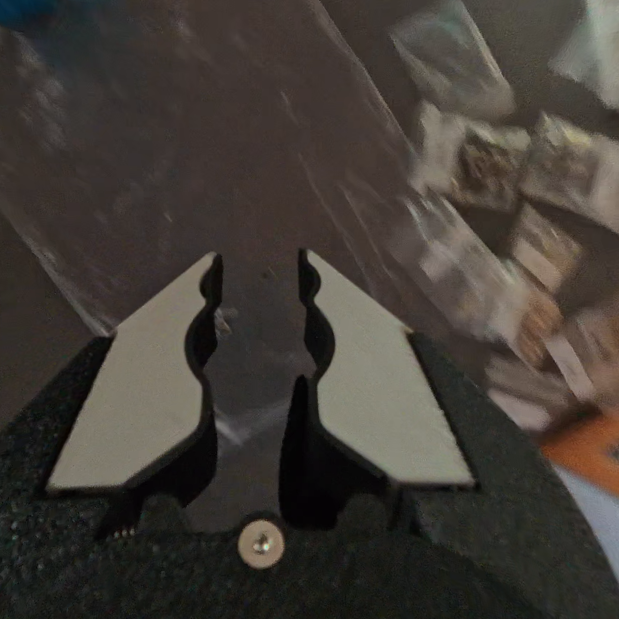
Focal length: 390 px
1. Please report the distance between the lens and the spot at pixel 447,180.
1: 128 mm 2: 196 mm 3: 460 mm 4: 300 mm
2
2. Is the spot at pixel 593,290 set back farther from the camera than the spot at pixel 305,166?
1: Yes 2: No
1
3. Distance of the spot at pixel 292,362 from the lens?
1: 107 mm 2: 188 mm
2
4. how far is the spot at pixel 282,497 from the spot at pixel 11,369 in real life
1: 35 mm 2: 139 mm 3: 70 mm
2
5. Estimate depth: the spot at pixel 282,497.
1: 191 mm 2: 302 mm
1
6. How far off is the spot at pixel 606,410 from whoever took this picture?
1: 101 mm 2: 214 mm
2
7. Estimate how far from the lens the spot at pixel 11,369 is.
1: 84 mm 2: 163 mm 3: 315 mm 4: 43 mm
2
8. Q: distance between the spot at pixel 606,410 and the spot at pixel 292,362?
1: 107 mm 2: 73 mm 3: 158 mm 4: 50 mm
3
